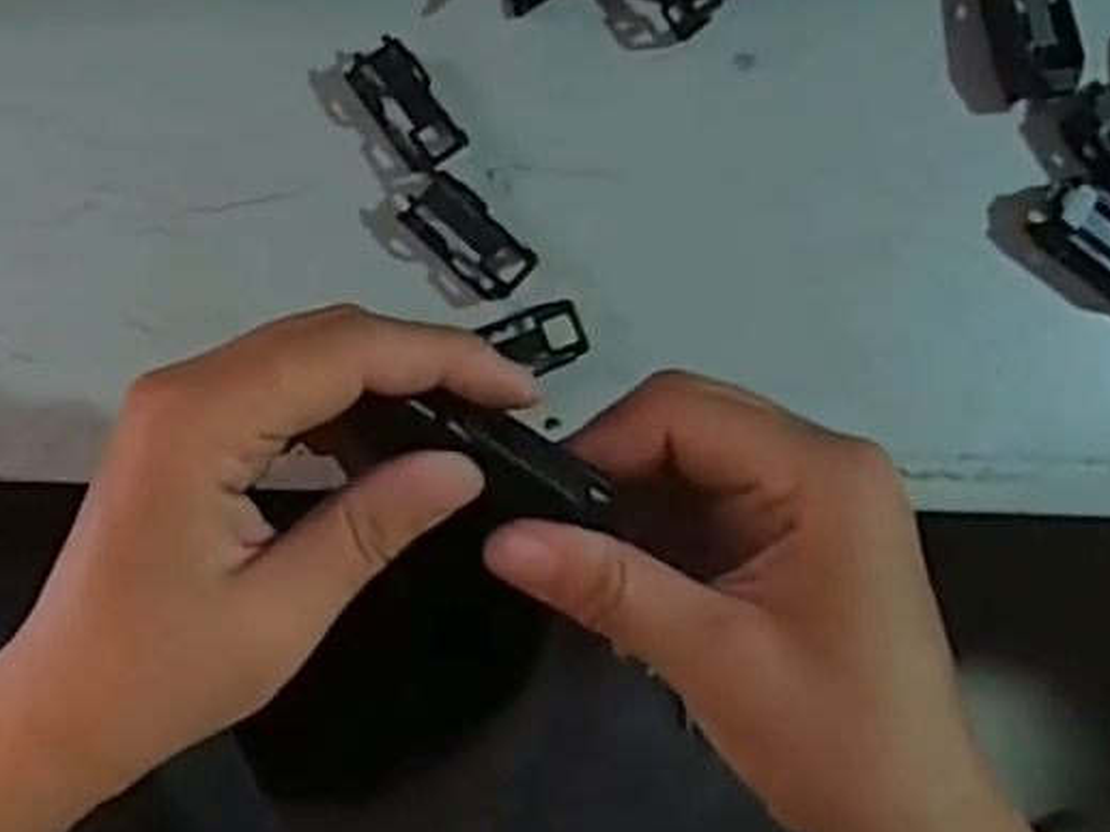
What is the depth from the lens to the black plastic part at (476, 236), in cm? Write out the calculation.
Edge pixels: (420, 189), (518, 287)
True size across the line of sight ≈ 4.0 cm
Apparent size = √((518 − 420)² + (287 − 189)²) = 139 px
Focal length ≈ 1210 px
Depth = focal length × true size ÷ apparent size = 1210 × 4.0 ÷ 139 = 34.8 cm
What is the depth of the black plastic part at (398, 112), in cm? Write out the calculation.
Edge pixels: (356, 53), (435, 170)
True size across the line of sight ≈ 4.2 cm
Apparent size = √((435 − 356)² + (170 − 53)²) = 141 px
Depth = focal length × true size ÷ apparent size = 1210 × 4.2 ÷ 141 = 36.0 cm
